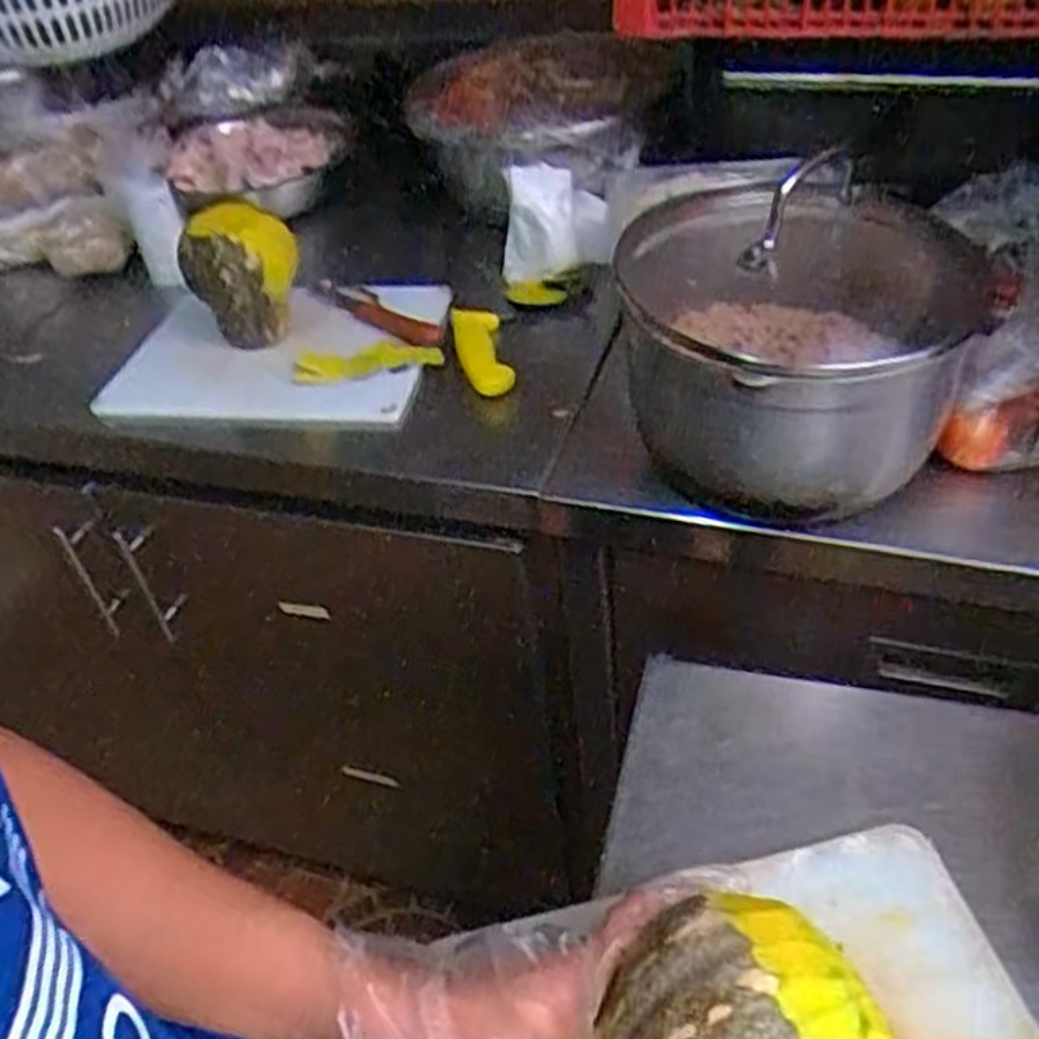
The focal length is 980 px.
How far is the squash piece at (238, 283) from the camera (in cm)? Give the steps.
Endpoints: (239, 199), (239, 348)
Real size ~ 12.7 cm
Apparent size = 348 - 199 = 149 px
Depth = focal length * real size / apparent size = 980 * 12.7 / 149 = 83.5 cm
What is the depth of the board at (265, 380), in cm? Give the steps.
Endpoints: (104, 384), (418, 384)
Real size ~ 27.4 cm
Apparent size = 418 - 104 = 314 px
Depth = focal length * real size / apparent size = 980 * 27.4 / 314 = 85.5 cm
